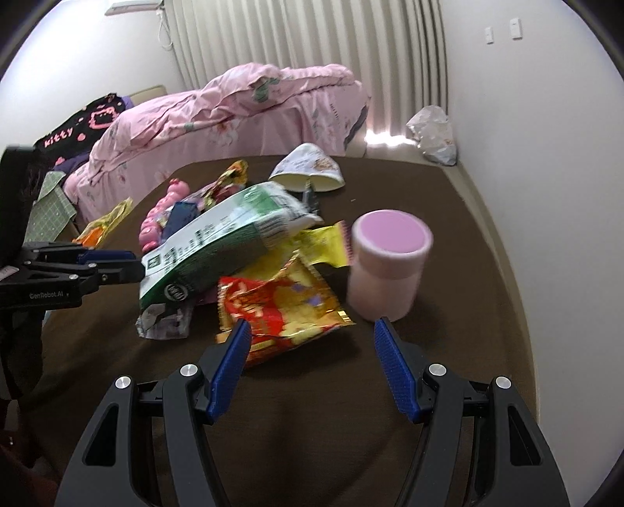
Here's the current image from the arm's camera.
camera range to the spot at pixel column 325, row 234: 216 millimetres
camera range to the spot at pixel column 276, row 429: 118 millimetres
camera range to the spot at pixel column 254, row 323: 145 millimetres
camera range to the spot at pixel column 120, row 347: 154 millimetres
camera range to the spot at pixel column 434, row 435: 45 millimetres
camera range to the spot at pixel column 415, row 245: 132 millimetres
